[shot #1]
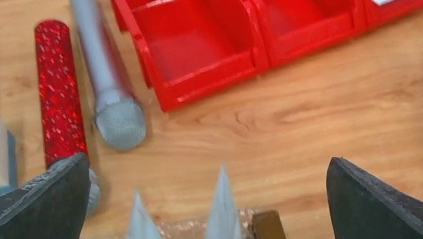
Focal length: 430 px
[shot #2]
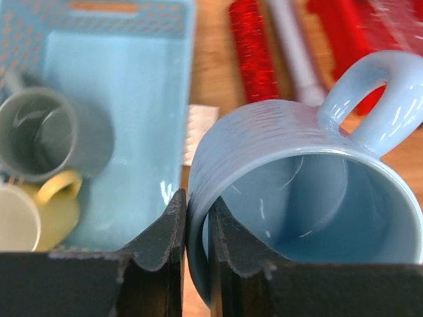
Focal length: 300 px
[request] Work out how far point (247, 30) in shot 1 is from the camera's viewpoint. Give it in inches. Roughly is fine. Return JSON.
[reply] {"result_in": 17}
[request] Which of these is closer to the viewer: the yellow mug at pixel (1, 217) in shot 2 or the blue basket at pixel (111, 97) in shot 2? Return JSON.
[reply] {"result": "yellow mug"}
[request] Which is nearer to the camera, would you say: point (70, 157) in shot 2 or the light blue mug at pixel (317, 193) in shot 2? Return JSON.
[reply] {"result": "light blue mug at pixel (317, 193) in shot 2"}
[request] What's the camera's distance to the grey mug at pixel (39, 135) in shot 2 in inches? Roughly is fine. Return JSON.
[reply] {"result_in": 13}
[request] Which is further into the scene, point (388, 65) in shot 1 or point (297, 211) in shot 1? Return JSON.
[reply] {"result": "point (388, 65) in shot 1"}
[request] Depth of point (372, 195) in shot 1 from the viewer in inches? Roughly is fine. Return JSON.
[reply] {"result_in": 4}
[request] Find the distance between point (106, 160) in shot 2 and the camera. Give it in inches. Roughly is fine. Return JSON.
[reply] {"result_in": 14}
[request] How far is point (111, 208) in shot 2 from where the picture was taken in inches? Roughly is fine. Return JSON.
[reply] {"result_in": 14}
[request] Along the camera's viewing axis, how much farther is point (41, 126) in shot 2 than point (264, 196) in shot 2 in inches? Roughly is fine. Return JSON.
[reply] {"result_in": 6}
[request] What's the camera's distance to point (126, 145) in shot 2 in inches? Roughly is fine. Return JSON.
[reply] {"result_in": 15}
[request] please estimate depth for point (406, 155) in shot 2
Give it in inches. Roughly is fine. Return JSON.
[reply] {"result_in": 14}
